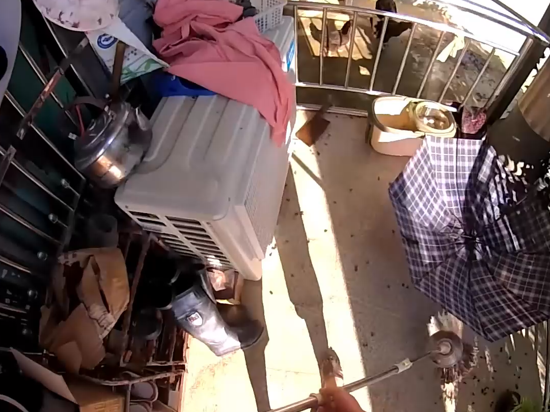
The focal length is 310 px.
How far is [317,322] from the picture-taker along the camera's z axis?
3.830 ft

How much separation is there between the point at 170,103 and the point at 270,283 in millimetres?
790

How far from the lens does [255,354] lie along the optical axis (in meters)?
1.110

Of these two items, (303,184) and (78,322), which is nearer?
(78,322)

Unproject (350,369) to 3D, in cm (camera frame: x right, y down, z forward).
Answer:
(27.6, 62.5, 105.2)

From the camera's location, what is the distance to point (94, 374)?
2.254 ft

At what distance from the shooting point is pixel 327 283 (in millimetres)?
1243

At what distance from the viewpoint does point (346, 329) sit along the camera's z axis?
1.137 meters

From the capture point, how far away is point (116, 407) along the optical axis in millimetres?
613

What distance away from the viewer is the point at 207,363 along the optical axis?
1104 mm

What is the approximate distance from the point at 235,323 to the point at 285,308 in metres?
0.217

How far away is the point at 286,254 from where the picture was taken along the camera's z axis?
1299 millimetres

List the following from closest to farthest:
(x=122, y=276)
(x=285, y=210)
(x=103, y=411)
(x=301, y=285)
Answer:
(x=103, y=411) < (x=122, y=276) < (x=301, y=285) < (x=285, y=210)

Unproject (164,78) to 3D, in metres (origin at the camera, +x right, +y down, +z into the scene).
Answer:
(-0.355, -0.407, 0.889)

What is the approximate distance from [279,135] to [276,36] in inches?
15.06

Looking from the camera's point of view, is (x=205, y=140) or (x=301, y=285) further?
(x=301, y=285)

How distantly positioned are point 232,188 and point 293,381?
77.9cm

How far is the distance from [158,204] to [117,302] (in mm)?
274

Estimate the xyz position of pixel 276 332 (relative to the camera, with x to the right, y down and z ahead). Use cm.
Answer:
(-0.1, 49.1, 115.1)

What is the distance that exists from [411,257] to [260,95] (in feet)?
2.527

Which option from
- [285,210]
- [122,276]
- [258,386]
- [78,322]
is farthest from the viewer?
[285,210]

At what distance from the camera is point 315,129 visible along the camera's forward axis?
5.208 ft
